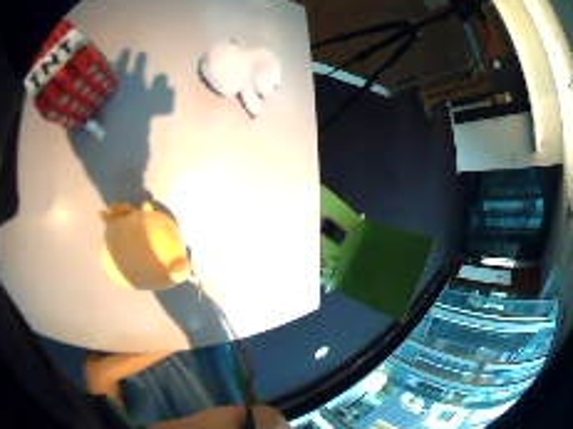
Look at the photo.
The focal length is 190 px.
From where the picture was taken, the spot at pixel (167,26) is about 18.9 cm away.
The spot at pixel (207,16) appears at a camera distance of 22.1 cm.
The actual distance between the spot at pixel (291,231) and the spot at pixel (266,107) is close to 26.1 cm.
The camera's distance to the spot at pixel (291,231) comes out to 39.8 cm.
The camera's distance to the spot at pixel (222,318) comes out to 33.8 cm.
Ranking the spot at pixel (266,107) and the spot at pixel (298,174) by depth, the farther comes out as the spot at pixel (298,174).
